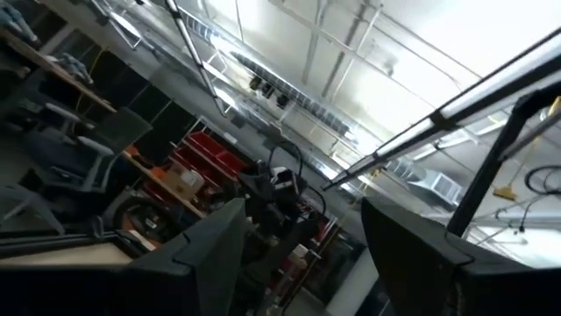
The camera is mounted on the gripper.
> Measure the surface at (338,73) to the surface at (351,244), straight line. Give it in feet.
Estimated: 8.5 feet.
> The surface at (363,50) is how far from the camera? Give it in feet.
I'd estimate 9.3 feet.
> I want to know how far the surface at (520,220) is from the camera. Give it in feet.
It's roughly 11.0 feet from the lens.
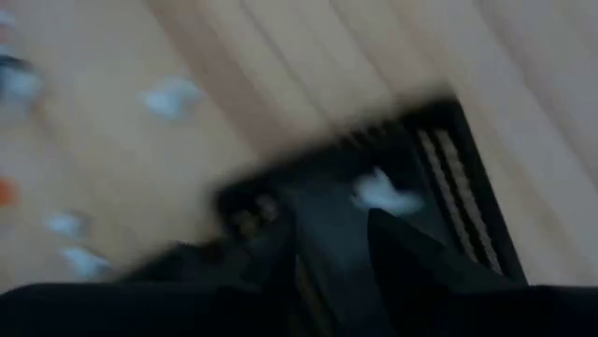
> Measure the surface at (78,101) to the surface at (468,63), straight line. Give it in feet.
Estimated: 0.8 feet.
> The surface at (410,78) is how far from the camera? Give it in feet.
I'd estimate 0.5 feet.
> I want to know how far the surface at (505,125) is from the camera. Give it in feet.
It's roughly 0.5 feet from the lens.
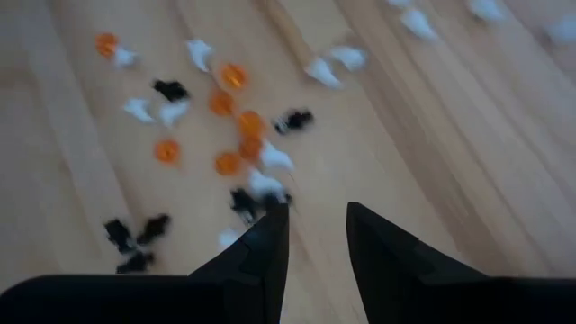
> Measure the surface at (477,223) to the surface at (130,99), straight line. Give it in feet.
Estimated: 1.1 feet.
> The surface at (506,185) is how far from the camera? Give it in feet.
I'd estimate 0.8 feet.
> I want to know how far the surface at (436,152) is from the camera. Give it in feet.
It's roughly 0.8 feet from the lens.
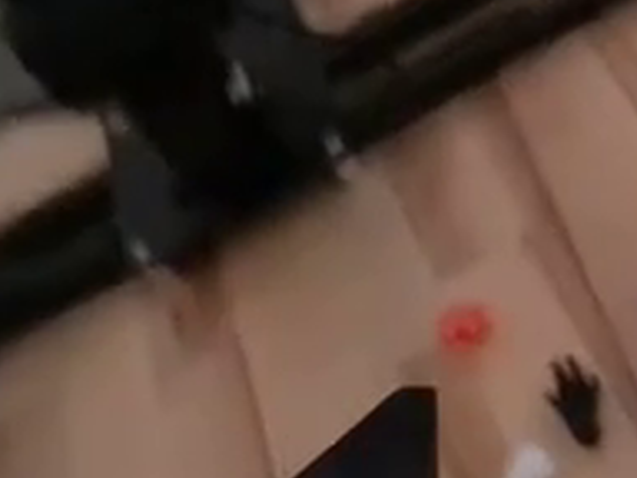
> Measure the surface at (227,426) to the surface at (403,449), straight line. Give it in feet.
Estimated: 1.3 feet.
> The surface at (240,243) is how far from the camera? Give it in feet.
I'd estimate 1.8 feet.
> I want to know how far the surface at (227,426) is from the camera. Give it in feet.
It's roughly 1.6 feet from the lens.
